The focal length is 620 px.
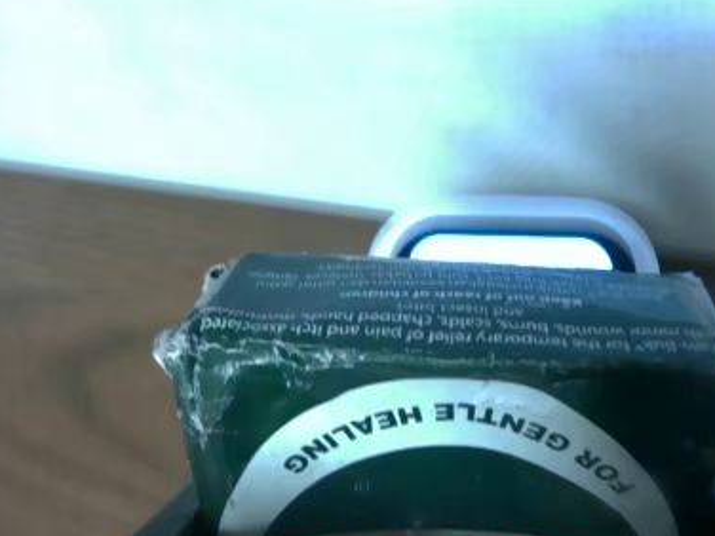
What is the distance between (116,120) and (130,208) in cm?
6.7

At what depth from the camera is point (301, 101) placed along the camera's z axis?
8.83 inches

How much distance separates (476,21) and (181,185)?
0.641 ft

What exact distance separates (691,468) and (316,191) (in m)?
0.234

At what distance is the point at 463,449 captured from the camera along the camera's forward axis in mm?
63

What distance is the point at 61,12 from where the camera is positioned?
8.68 inches

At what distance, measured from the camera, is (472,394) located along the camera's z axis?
6.1 cm

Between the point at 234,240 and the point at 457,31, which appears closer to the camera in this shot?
the point at 457,31

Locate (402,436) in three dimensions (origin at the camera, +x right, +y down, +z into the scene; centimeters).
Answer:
(0.5, 1.7, 6.4)

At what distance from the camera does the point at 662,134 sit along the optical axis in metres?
0.187

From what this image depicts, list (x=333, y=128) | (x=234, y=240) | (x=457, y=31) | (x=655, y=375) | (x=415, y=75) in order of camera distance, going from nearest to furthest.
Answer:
(x=655, y=375) < (x=457, y=31) < (x=415, y=75) < (x=333, y=128) < (x=234, y=240)

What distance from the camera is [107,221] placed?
1.087 ft

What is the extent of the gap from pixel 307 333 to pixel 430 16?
135 millimetres

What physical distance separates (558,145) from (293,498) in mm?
169

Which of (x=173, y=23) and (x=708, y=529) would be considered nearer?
(x=708, y=529)

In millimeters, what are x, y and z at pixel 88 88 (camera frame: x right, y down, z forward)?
(-105, -71, 258)

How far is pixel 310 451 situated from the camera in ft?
0.215

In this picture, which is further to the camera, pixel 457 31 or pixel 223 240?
pixel 223 240

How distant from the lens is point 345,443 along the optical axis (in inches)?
2.55

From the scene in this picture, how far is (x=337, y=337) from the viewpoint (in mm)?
65

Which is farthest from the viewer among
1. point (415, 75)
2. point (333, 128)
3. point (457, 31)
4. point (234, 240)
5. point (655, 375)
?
point (234, 240)

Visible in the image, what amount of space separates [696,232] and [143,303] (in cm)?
24.6

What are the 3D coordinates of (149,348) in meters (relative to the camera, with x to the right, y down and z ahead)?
(-0.093, 0.037, 0.291)
